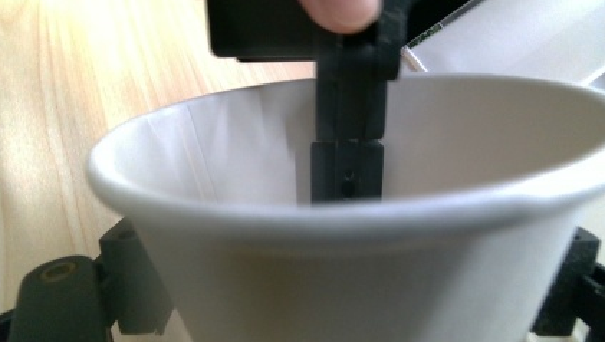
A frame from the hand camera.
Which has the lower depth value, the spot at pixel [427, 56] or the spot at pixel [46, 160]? The spot at pixel [46, 160].
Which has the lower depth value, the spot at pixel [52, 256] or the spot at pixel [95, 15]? The spot at pixel [52, 256].
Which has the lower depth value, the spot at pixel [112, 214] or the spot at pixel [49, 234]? The spot at pixel [49, 234].
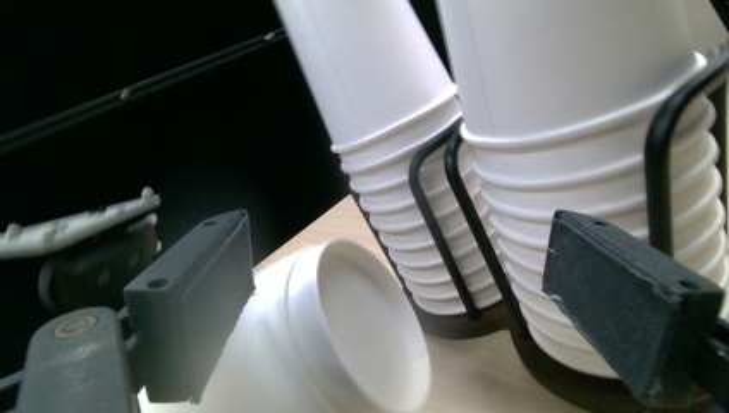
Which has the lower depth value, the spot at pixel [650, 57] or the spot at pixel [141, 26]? The spot at pixel [650, 57].
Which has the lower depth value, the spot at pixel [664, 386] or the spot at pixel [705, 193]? The spot at pixel [664, 386].
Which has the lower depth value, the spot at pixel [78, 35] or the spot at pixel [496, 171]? The spot at pixel [496, 171].
